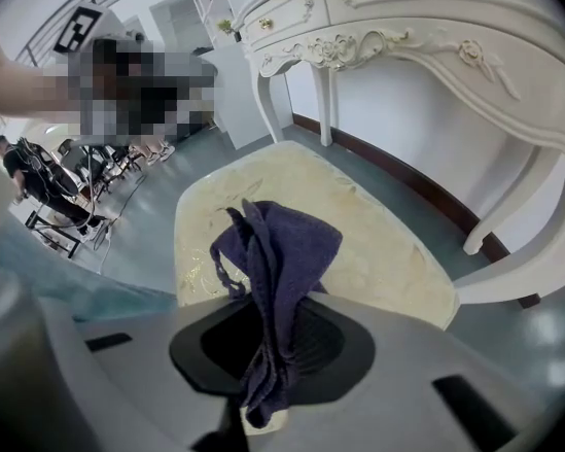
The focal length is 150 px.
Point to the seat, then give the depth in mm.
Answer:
(377,233), 130 mm

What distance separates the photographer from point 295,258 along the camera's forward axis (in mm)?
86

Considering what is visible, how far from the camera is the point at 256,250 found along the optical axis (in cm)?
8.5

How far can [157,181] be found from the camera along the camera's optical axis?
127.0 cm

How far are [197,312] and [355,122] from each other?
3.254ft

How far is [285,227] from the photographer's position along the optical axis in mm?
90

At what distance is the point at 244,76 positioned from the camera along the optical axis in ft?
2.61

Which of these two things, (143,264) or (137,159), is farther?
(137,159)

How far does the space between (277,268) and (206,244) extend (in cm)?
11.2

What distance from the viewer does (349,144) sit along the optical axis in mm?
828

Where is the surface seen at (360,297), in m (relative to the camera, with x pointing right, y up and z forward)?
(0.059, -0.055, 0.107)

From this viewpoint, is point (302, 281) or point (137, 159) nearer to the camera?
point (302, 281)

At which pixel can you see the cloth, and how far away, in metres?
(279, 253), 0.087 metres

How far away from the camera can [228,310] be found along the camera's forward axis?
0.250ft

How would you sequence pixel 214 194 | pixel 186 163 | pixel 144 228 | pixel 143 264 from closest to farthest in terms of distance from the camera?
pixel 214 194, pixel 143 264, pixel 144 228, pixel 186 163

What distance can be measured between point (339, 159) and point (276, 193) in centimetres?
83.3

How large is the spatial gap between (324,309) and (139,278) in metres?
1.09

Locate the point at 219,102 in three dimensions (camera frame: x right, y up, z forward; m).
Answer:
(-0.450, 0.885, 0.858)

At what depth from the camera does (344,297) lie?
0.359 feet
